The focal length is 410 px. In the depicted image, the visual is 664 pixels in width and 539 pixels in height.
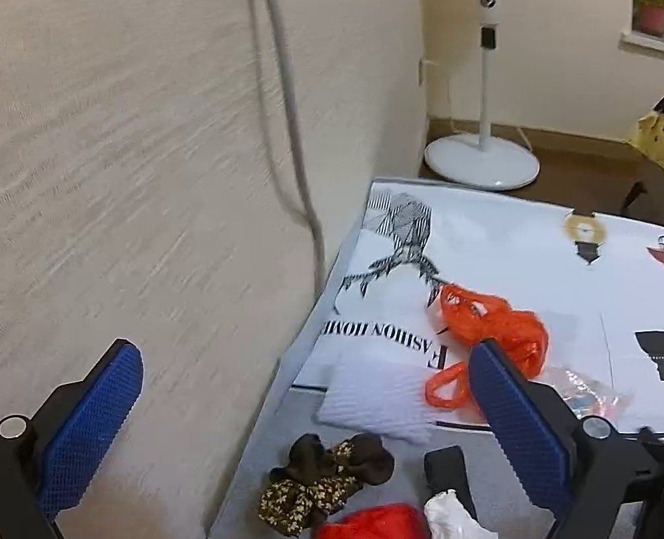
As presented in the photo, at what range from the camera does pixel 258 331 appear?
262 millimetres

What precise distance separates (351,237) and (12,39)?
0.413 metres

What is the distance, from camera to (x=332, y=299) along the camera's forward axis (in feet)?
1.327

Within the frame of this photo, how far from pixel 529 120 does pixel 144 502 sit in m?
1.580

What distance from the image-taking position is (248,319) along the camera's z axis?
0.811 feet

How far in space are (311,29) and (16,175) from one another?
0.251m

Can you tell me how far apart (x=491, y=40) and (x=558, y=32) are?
1.129 ft

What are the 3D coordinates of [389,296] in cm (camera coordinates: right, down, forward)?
(5.8, 2.7, 41.0)

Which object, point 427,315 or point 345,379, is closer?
point 345,379

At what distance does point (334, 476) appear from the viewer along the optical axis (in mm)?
249

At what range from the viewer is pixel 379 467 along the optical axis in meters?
0.248

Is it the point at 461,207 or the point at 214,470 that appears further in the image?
the point at 461,207

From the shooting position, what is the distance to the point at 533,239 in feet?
1.477

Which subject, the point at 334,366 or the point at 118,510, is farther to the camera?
the point at 334,366

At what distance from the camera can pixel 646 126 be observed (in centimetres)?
83.8

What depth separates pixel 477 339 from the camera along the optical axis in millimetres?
333

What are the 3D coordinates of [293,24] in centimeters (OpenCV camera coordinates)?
(-2.4, -16.3, 23.9)

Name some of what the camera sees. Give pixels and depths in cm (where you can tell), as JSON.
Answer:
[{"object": "hanging cable", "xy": [278, 24]}, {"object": "printed white table cover", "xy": [605, 271], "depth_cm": 40.2}, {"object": "brown patterned cloth", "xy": [324, 477], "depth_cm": 24.7}, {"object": "orange plastic bag", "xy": [497, 335]}]
